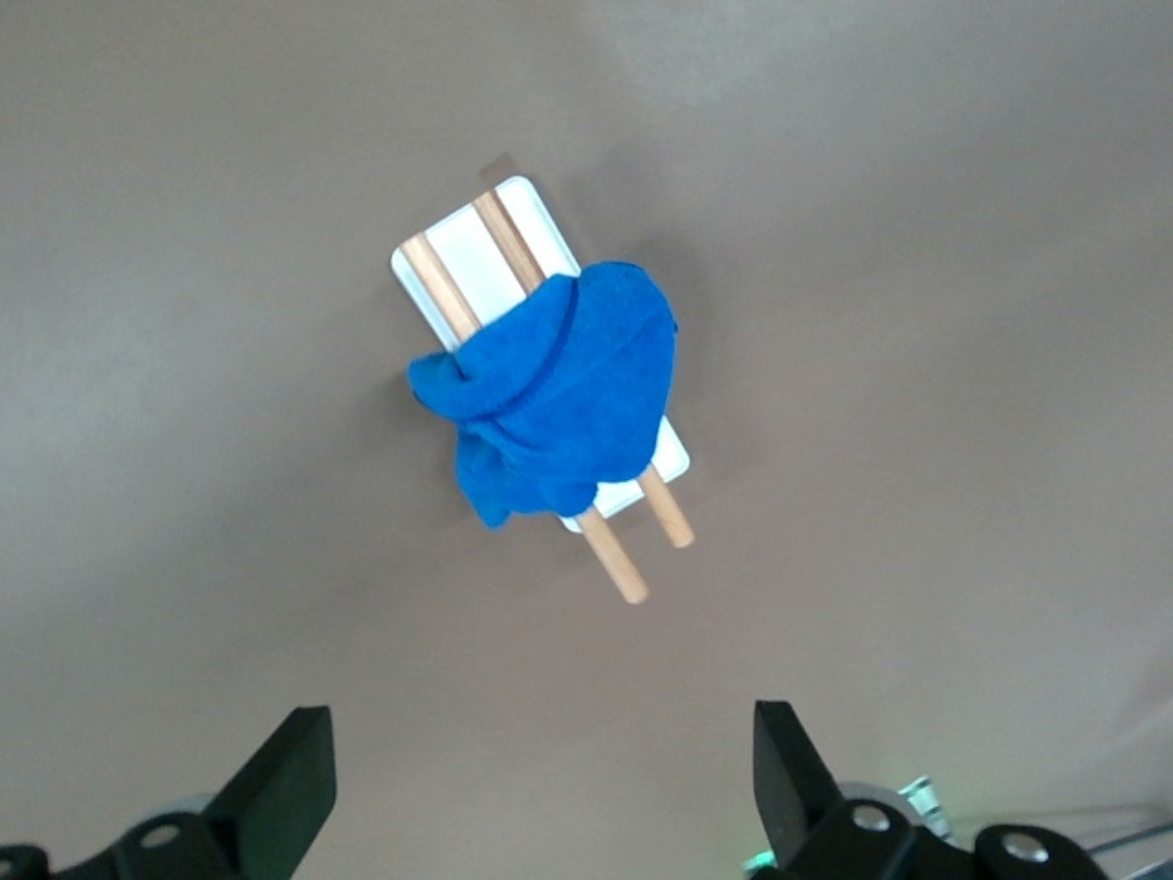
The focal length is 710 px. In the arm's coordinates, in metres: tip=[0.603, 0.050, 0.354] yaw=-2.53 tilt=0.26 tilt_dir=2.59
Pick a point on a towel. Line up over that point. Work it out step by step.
Towel: at (559, 391)
Going straight down, the gripper lands at: (527, 433)
Gap right in the image ≈ 0.018 m
Gap up in the image ≈ 0.022 m
Image right, in the arm's axes = (cos(yaw), sin(yaw)) = (cos(-2.53), sin(-2.53)) = (-0.819, -0.574)
Image up, in the arm's axes = (-sin(yaw), cos(yaw)) = (0.574, -0.819)
Move = gap right × image right + gap up × image up = 0.018 × (-0.819, -0.574) + 0.022 × (0.574, -0.819) = (-0.002, -0.028) m
Goal = tip + move = (0.603, 0.050) + (-0.002, -0.028) = (0.601, 0.022) m
Distance to move = √((-0.002)² + (-0.028)²) = 0.028 m
Lined up to begin with (within 0.02 m)? 0.028 ≥ 0.02, so no
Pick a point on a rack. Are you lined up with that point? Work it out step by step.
Rack: at (532, 213)
Going straight down, the gripper lands at: (527, 433)
Gap right in the image ≈ 0.011 m
Gap up in the image ≈ 0.108 m
Image right, in the arm's axes = (cos(yaw), sin(yaw)) = (cos(-2.53), sin(-2.53)) = (-0.819, -0.574)
Image up, in the arm's axes = (-sin(yaw), cos(yaw)) = (0.574, -0.819)
Move = gap right × image right + gap up × image up = 0.011 × (-0.819, -0.574) + 0.108 × (0.574, -0.819) = (0.053, -0.095) m
Goal = tip + move = (0.603, 0.050) + (0.053, -0.095) = (0.656, -0.045) m
Distance to move = √(0.053² + (-0.095)²) = 0.109 m
Lined up (within 0.02 m)? 0.109 ≥ 0.02, so no
